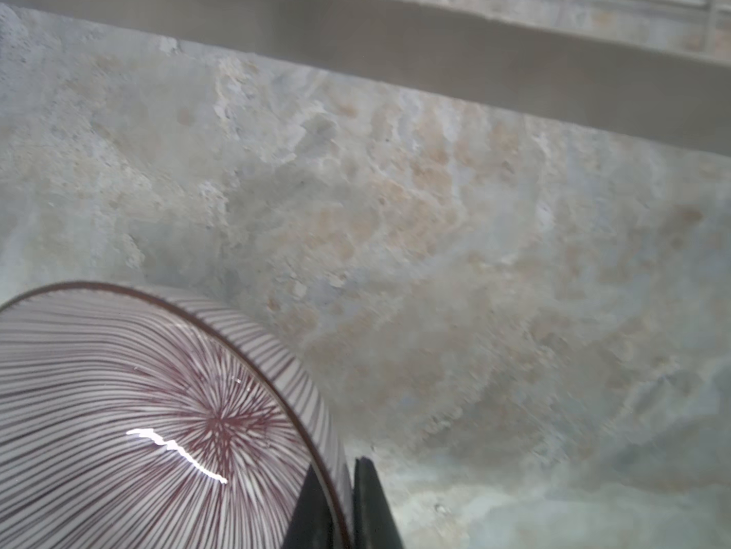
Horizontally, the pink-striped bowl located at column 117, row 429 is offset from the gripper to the left.
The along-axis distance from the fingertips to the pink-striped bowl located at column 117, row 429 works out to 24 mm.
